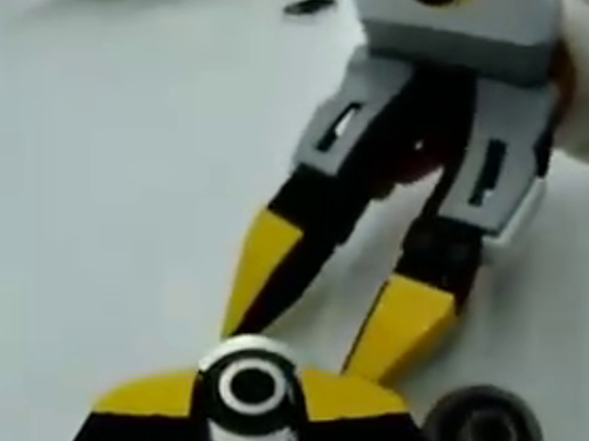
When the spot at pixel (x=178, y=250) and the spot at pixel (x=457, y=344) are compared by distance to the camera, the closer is the spot at pixel (x=457, y=344).
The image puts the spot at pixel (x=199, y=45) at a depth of forty-two centimetres.
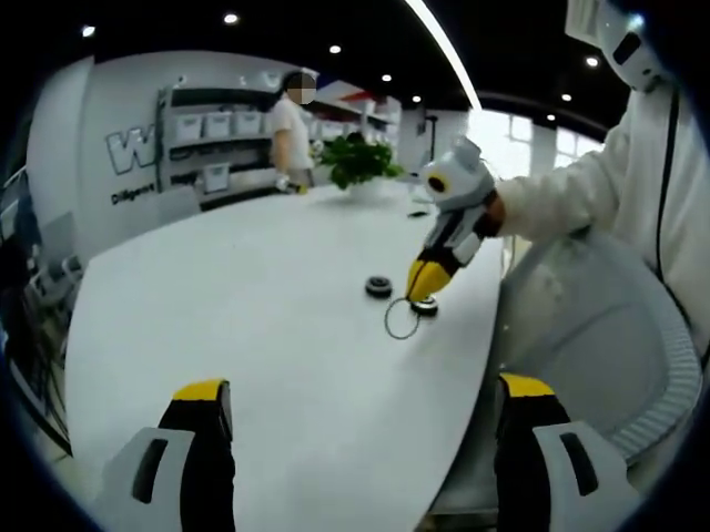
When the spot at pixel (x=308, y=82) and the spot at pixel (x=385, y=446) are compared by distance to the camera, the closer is the spot at pixel (x=385, y=446).
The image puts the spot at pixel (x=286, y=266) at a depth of forty-five centimetres.
